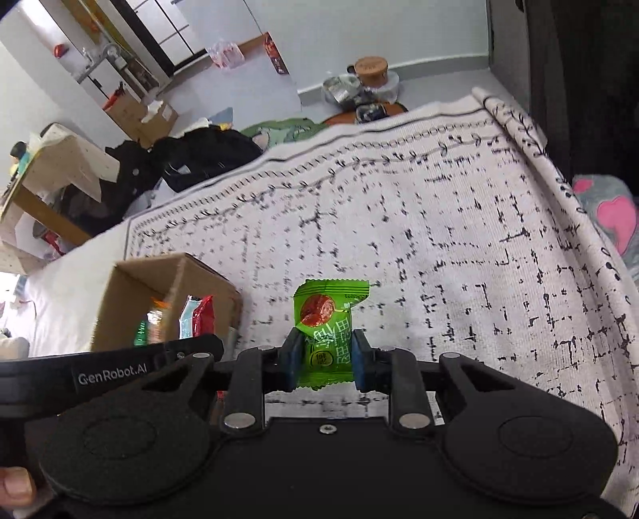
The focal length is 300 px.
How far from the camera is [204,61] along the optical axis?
7.050 feet

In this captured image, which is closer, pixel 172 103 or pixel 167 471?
pixel 167 471

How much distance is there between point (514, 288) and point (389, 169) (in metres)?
0.19

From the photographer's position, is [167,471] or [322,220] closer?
[167,471]

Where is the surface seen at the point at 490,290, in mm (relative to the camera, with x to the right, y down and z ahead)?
(138, 24, 229)

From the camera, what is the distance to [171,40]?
77.69 inches

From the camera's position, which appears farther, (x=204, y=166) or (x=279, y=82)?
(x=279, y=82)

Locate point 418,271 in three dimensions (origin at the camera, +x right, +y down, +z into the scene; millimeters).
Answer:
(81, 9, 263)

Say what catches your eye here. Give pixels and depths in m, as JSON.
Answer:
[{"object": "soft green candy packet", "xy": [326, 331], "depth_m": 0.133}]

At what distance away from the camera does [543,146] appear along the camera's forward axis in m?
0.22

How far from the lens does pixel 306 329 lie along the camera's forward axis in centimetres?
13.3

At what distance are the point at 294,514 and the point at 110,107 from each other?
6.753 ft

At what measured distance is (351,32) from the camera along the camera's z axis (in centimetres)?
93.0

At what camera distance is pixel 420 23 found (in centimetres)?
87.3

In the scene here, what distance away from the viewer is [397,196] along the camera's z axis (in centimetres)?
29.4

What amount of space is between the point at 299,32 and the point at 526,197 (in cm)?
113.6

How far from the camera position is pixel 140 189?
1.23m

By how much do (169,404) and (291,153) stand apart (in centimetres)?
38.9
